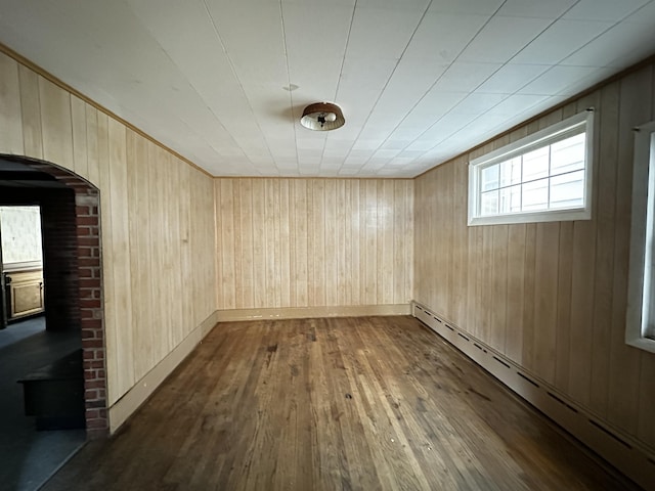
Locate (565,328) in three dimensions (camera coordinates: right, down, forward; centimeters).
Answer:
(174, 61, 204)

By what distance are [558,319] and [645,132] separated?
131 centimetres

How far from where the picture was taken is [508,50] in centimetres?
143

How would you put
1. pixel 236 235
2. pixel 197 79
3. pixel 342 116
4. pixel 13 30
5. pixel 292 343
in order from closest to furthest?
pixel 13 30 < pixel 197 79 < pixel 342 116 < pixel 292 343 < pixel 236 235

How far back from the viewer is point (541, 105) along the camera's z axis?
2068mm

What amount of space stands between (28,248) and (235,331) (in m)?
4.62

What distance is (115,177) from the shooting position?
7.04ft

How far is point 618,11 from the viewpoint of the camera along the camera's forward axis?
1.16m

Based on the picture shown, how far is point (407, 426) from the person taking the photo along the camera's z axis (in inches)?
82.4

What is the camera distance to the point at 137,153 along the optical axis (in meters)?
2.44

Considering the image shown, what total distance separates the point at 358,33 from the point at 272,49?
431mm

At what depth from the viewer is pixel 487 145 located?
2.90 m

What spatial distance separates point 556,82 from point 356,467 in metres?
2.68

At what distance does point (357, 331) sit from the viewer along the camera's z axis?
4.12 meters

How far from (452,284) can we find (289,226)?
2.64 meters

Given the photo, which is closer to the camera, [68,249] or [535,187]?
[535,187]

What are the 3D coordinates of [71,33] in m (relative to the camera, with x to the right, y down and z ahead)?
(-1.14, -0.94, 1.25)

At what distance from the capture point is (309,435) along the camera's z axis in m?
2.01

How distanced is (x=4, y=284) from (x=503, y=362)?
7077 millimetres

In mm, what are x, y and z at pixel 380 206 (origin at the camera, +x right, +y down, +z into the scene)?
(910, -680, 4840)

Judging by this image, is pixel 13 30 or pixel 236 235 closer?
pixel 13 30

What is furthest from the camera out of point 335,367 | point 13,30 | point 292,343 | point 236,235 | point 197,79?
point 236,235

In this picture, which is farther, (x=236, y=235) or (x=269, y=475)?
(x=236, y=235)
